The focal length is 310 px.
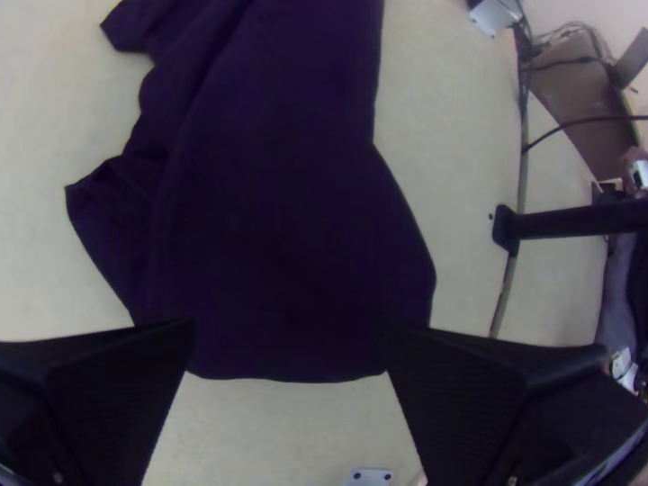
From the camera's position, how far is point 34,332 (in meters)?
0.166

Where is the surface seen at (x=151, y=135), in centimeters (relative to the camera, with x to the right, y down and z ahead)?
(-11.4, -7.4, 17.8)

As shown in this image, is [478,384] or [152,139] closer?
[478,384]

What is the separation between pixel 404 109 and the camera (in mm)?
281

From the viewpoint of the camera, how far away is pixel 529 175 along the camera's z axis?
34.5cm

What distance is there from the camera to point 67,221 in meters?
0.183

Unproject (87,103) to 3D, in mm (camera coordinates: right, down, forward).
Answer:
(-197, -123, 189)

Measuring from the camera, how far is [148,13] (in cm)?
18.3

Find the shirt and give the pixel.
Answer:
(271, 207)

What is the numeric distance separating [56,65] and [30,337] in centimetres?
25.8

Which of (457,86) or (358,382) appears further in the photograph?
(457,86)

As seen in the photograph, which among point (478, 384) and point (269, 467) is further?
point (269, 467)

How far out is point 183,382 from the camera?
207 mm

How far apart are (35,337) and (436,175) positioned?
397 millimetres

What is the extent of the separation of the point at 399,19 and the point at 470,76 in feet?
0.365

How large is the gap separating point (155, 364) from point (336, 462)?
0.253 meters

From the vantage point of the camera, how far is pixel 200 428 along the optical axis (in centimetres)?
20.9

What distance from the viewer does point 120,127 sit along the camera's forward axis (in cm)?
19.9
